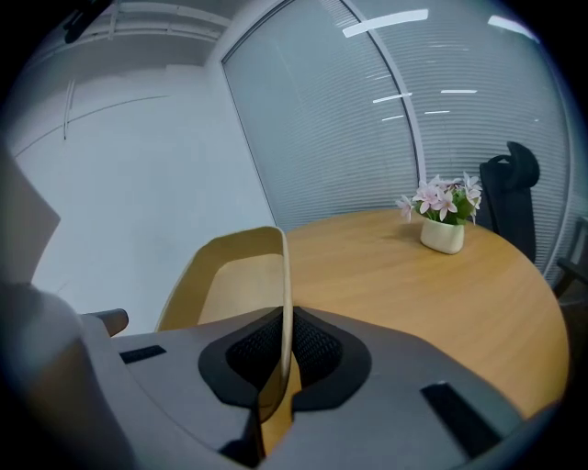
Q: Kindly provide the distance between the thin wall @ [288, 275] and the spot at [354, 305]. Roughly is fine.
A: ~19 centimetres
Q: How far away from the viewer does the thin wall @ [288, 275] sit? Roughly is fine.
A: ~11 centimetres
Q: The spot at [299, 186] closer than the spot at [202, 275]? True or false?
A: false
